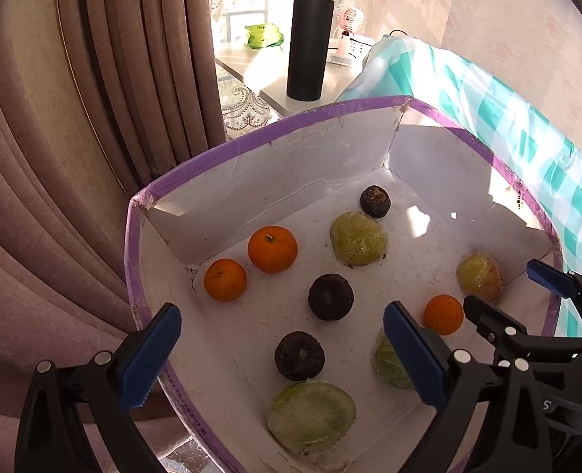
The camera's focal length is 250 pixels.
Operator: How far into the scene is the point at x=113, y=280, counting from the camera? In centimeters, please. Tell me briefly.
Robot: The range from the camera to the point at x=113, y=280 is 33.1 cm.
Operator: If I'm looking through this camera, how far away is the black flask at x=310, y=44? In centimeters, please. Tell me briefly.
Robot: The black flask at x=310, y=44 is at a depth of 30.9 cm.
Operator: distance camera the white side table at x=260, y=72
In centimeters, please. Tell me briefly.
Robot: From the lens, the white side table at x=260, y=72 is about 48.5 cm away.
